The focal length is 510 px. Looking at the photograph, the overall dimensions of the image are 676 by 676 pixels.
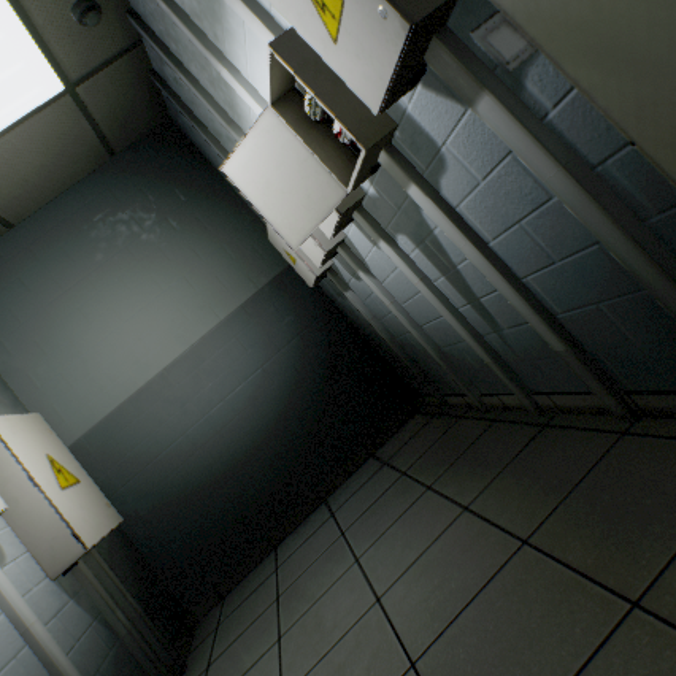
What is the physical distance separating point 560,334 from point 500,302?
293mm

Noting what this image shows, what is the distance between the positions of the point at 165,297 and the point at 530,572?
3.36 meters

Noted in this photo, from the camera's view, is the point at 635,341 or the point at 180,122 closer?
the point at 635,341

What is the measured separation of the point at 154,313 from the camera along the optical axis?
406cm

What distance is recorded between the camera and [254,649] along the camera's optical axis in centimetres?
263

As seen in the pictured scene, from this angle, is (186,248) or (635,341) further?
(186,248)

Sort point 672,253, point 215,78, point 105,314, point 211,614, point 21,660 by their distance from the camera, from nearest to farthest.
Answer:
point 672,253
point 21,660
point 215,78
point 211,614
point 105,314

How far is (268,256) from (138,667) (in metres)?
2.86

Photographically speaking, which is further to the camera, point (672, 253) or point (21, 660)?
point (21, 660)

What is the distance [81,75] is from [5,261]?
170cm

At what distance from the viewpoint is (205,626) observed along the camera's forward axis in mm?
3638

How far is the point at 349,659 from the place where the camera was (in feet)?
6.26

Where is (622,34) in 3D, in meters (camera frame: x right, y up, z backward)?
(0.36, 0.38, -0.62)

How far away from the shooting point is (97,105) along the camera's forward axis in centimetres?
348

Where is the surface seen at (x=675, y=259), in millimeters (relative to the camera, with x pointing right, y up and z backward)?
(780, 189, -1205)

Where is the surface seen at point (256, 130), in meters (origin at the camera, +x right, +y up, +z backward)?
(-0.35, 0.88, -2.06)

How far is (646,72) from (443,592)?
1672mm

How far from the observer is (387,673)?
1676 mm

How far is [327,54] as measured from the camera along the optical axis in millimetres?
1383

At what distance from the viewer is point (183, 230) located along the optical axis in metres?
4.16

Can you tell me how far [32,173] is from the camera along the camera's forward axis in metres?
3.59

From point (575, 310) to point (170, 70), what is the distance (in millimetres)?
3034

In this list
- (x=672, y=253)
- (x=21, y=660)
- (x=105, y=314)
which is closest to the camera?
(x=672, y=253)
